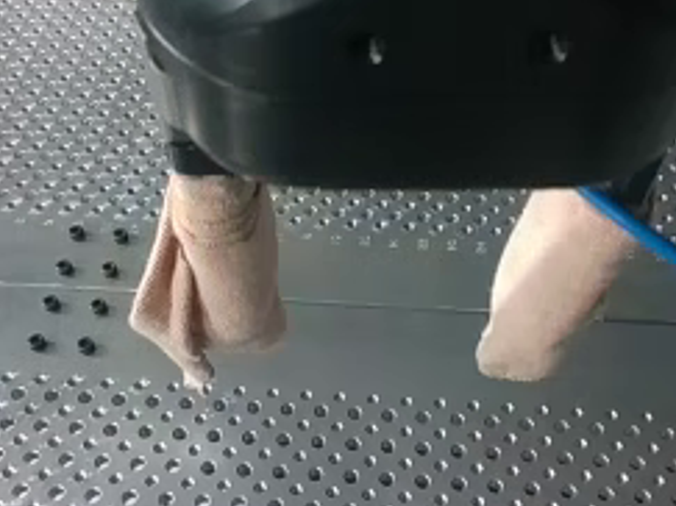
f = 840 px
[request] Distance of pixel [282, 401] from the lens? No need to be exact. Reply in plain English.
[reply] Measured from the camera, pixel [282, 401] is 50 cm away.
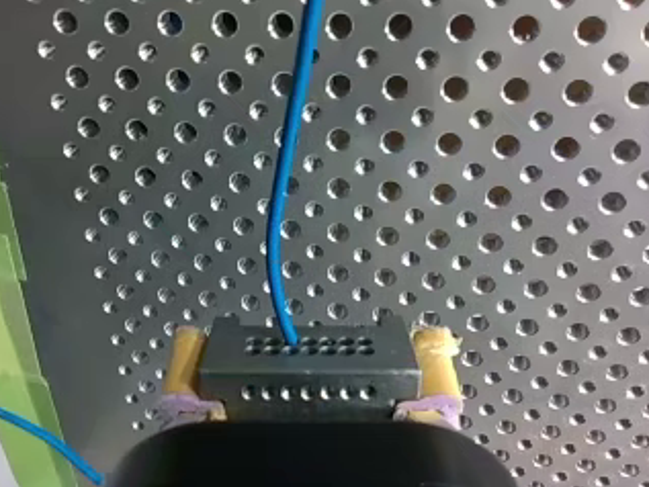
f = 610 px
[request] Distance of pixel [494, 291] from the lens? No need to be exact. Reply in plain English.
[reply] Measured from the camera, pixel [494, 291] is 26 cm away.
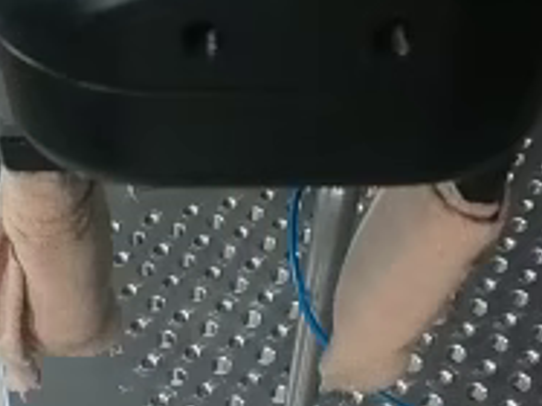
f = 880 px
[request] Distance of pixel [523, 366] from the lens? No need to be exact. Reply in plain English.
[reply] Measured from the camera, pixel [523, 366] is 39 cm away.
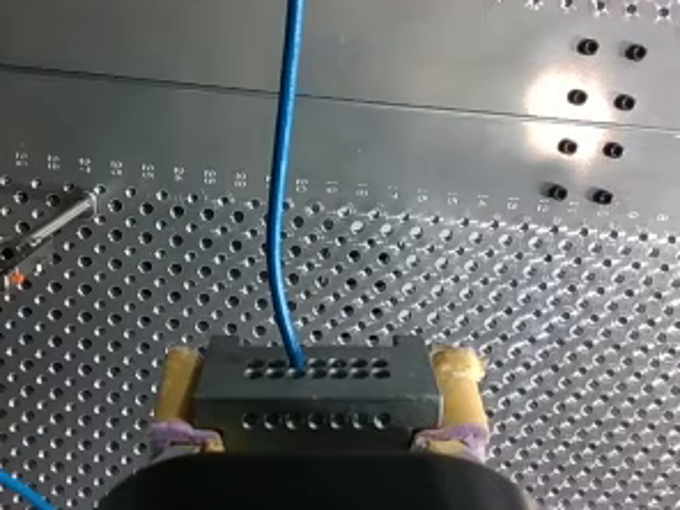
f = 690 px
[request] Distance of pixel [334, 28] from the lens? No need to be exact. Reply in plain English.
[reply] Measured from the camera, pixel [334, 28] is 43 cm away.
